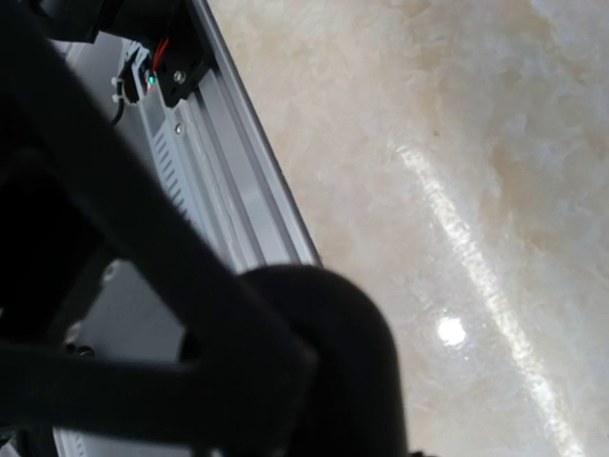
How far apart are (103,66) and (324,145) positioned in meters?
0.396

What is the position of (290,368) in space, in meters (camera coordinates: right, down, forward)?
(-0.001, 0.021, 0.072)

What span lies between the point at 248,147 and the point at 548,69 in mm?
219

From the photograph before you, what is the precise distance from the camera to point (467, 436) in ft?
0.773

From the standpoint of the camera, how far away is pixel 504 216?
0.753 ft

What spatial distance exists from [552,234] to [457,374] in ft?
0.287

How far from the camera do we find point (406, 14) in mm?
271

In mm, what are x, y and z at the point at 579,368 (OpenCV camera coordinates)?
(129, 64, 200)

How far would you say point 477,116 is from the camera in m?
0.241

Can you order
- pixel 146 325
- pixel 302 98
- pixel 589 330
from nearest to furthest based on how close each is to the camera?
pixel 589 330 < pixel 302 98 < pixel 146 325

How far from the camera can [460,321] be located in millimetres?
243

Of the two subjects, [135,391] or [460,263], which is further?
[460,263]

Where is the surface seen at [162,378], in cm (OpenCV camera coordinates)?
(-1.8, 2.0, 6.2)

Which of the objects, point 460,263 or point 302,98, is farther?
point 302,98

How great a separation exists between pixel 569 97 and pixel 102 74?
1.759 feet

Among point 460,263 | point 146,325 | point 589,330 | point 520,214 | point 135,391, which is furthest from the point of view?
point 146,325

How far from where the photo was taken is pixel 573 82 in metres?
0.206

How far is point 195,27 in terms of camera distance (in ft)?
1.337

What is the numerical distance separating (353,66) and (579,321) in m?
0.197

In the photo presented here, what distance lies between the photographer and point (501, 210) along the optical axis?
0.756 ft

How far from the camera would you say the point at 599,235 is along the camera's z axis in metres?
0.198

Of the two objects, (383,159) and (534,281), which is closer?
(534,281)

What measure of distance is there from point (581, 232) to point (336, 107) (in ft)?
0.550
